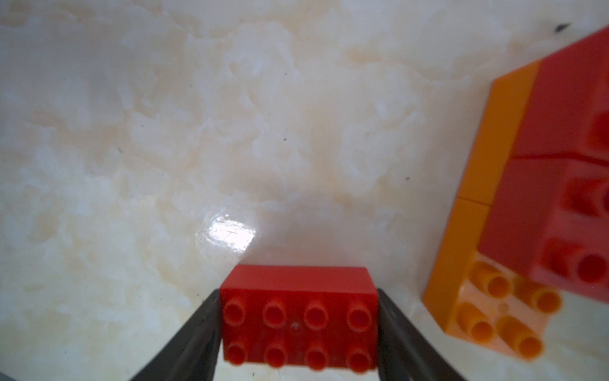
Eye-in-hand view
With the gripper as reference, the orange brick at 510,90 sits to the right.
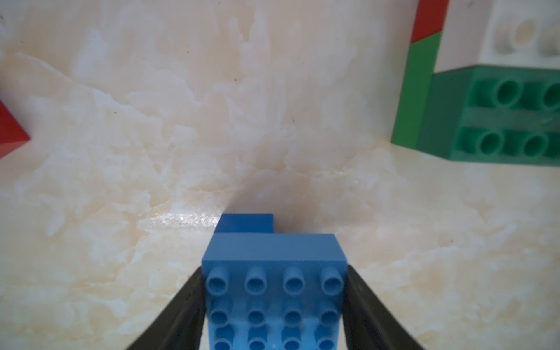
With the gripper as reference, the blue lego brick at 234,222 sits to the left.
